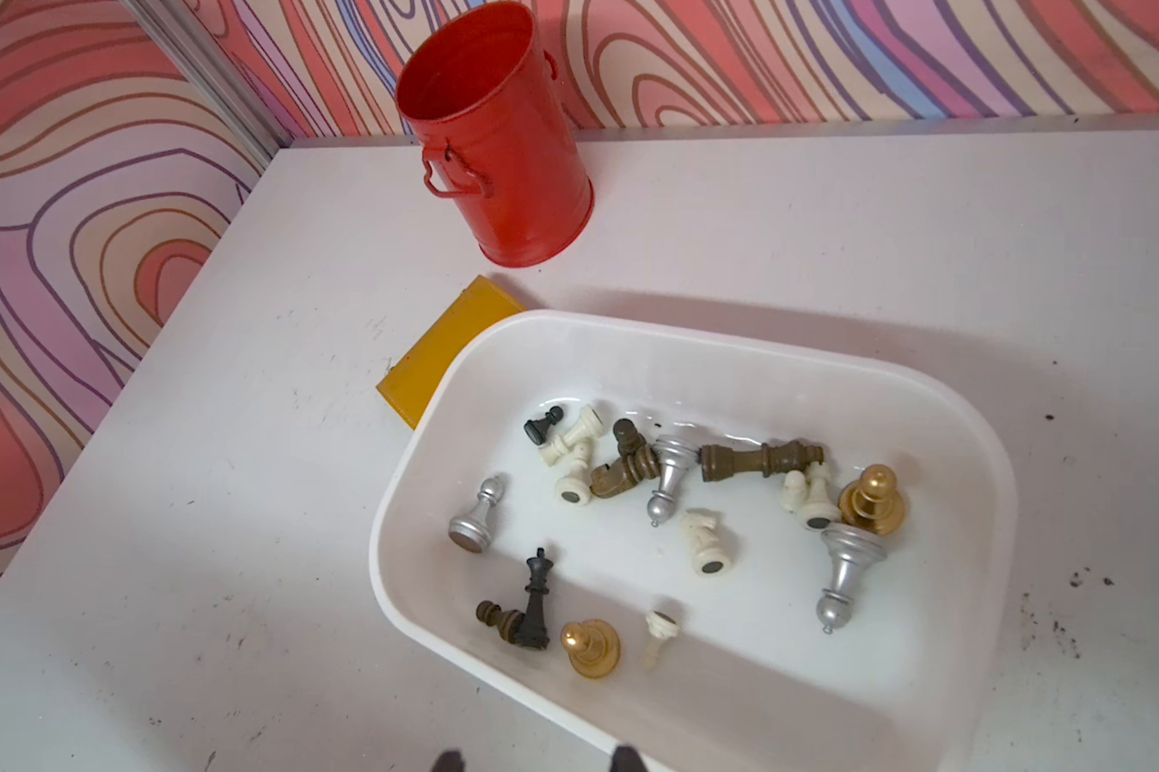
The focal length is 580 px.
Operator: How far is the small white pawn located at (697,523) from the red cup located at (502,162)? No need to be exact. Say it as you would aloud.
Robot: Nine inches
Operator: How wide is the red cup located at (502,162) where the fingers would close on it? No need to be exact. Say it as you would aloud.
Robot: Four inches
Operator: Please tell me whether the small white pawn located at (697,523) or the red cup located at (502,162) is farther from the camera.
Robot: The red cup
